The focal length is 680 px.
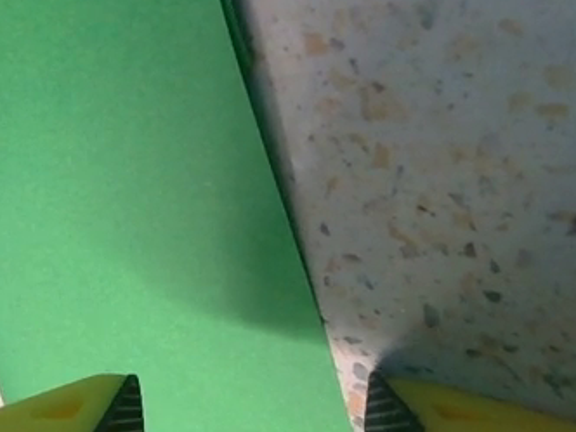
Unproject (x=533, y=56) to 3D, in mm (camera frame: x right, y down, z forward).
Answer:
(23, -15, 64)

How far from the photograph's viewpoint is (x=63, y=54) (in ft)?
0.336

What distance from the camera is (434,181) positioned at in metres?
0.076

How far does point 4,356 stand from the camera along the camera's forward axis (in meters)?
0.160

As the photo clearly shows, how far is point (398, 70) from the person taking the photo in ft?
0.237

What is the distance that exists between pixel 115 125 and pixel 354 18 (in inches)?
1.81

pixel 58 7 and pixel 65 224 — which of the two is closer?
pixel 58 7

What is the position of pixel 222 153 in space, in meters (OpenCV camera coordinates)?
(-0.009, -0.009, 0.092)

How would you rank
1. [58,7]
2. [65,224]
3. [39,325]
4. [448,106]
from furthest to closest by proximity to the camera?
[39,325]
[65,224]
[58,7]
[448,106]

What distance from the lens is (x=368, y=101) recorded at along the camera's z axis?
7.6cm

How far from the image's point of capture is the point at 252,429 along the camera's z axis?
116 mm

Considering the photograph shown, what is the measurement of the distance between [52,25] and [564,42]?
7.4cm

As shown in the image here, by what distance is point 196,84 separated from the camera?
0.089m

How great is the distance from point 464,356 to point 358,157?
0.027 m

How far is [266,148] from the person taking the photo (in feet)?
0.287

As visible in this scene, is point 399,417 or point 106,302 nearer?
point 399,417

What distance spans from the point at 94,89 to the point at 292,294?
4.3 cm

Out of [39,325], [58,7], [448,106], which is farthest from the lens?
[39,325]

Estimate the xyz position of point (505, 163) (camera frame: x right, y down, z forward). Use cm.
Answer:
(2.2, -0.5, 7.0)

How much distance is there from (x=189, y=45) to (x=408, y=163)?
0.107ft

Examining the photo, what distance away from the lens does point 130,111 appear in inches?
3.90

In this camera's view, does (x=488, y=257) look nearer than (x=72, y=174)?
Yes
